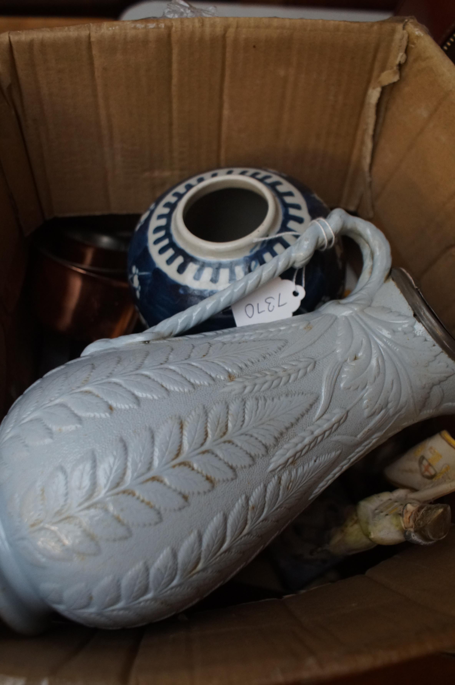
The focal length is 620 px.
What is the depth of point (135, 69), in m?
0.38
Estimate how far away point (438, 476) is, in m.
0.33
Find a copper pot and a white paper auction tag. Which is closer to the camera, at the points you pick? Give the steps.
Copper pot: pixel (80, 299), depth ≈ 43.3 cm
White paper auction tag: pixel (268, 303), depth ≈ 33.3 cm
Depths: 33.3 < 43.3
Closer to the camera: white paper auction tag
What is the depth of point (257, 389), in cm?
28.3
